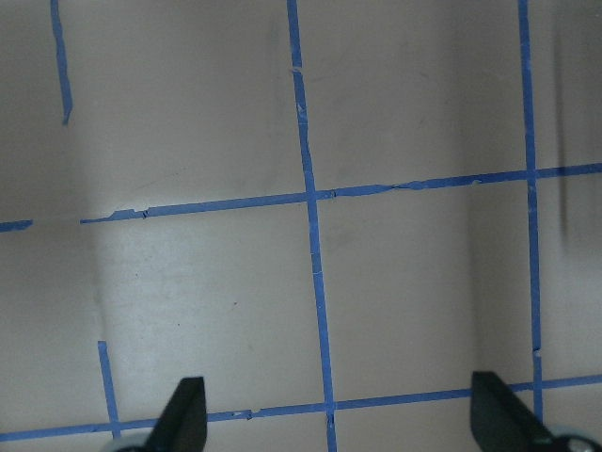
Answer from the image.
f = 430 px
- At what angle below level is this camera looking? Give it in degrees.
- ~83 deg
